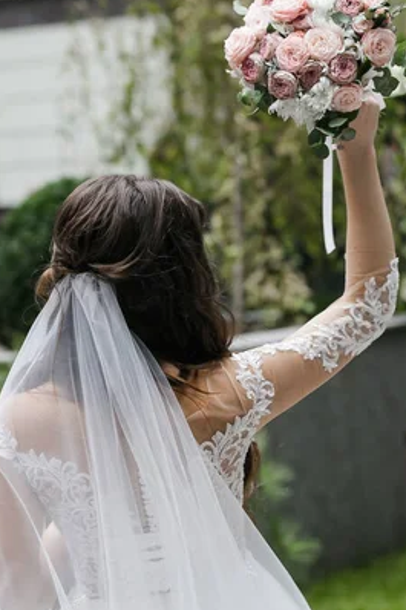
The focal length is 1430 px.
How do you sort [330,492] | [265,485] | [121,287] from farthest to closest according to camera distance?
[330,492] → [265,485] → [121,287]

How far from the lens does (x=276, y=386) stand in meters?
2.82

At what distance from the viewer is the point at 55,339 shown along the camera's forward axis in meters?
2.71

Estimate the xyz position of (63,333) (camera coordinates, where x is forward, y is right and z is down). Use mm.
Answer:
(2740, -267, 54)

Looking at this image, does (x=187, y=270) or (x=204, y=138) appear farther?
(x=204, y=138)

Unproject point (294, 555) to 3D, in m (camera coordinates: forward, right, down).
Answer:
(6.48, 0.41, 1.13)

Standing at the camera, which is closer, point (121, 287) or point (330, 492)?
point (121, 287)

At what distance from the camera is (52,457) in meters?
2.59

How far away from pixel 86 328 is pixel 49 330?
0.08 meters

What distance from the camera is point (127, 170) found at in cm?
970

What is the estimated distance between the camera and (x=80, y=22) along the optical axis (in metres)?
14.9

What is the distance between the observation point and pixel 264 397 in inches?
110

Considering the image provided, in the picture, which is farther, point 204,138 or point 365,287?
point 204,138

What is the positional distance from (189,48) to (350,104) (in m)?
5.99

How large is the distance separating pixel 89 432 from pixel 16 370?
19 cm

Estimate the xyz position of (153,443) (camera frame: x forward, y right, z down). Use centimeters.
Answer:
(267, -9, 26)

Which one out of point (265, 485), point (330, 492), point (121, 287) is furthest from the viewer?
point (330, 492)

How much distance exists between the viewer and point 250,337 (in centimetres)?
749

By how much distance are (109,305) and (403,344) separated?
6.68m

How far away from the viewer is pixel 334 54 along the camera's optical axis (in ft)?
9.08

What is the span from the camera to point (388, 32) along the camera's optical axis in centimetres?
282

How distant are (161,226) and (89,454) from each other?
1.43 feet

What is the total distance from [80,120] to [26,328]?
685 cm
